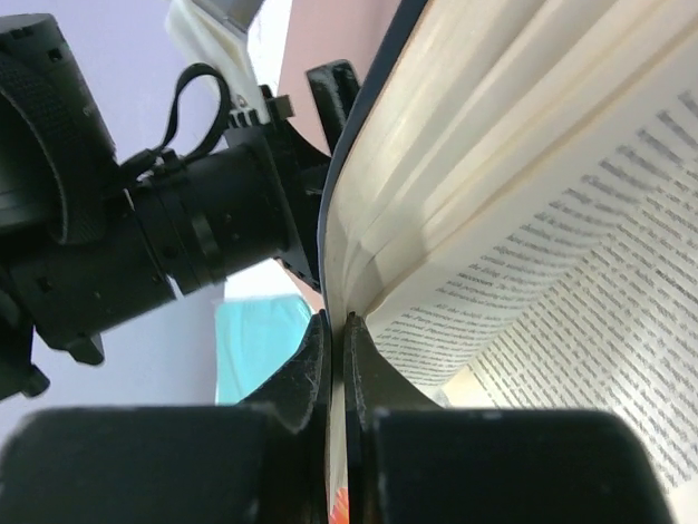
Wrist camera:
[request] distance from camera to point x=268, y=197? In mm, please.
[reply] 190 mm
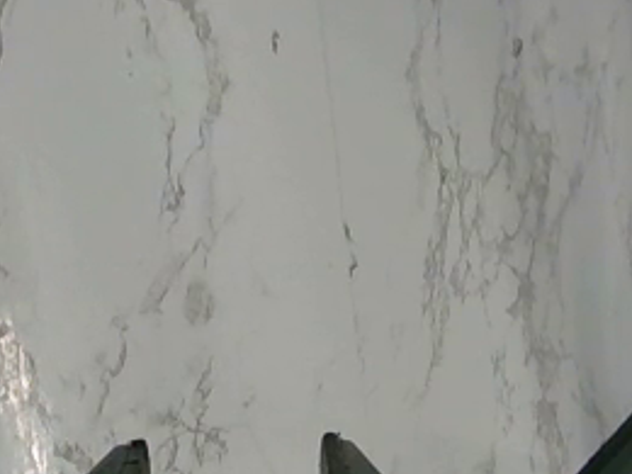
[request] distance from camera to point x=42, y=249? In mm, please.
[reply] 221 mm
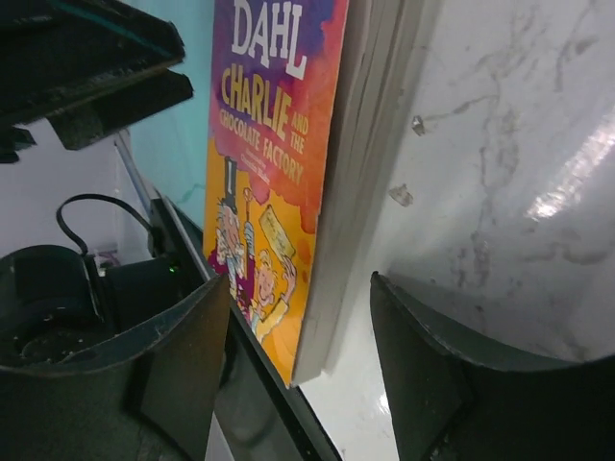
[request] distance from camera to point x=233, y=444? In mm, please.
[reply] 323 mm
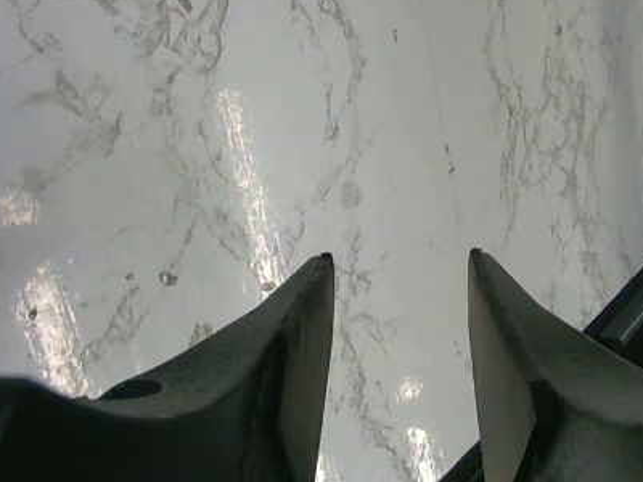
[request] distance from camera to point x=548, y=314? In mm, please.
[reply] 101 mm
